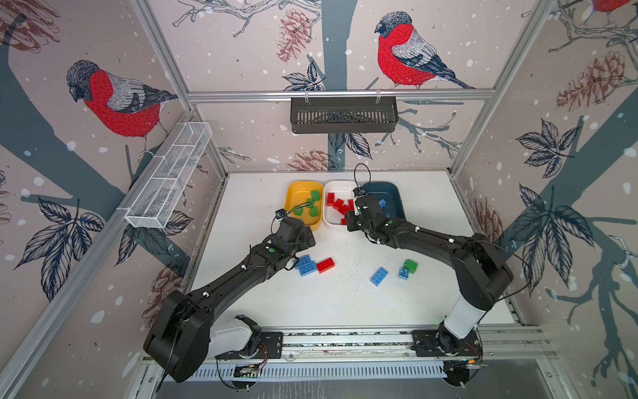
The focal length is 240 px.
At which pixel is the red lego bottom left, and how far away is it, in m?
(328, 264), 0.908 m
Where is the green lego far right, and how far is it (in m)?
(411, 266), 0.889 m
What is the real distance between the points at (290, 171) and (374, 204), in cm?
68.1
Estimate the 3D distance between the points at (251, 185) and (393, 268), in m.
0.761
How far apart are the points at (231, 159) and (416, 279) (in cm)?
100.1
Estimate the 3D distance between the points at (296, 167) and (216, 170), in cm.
40.1
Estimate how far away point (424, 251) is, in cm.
57.5
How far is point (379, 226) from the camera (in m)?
0.708
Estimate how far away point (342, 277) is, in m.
0.886
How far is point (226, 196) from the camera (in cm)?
114.9
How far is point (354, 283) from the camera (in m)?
0.873
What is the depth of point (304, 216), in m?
1.064
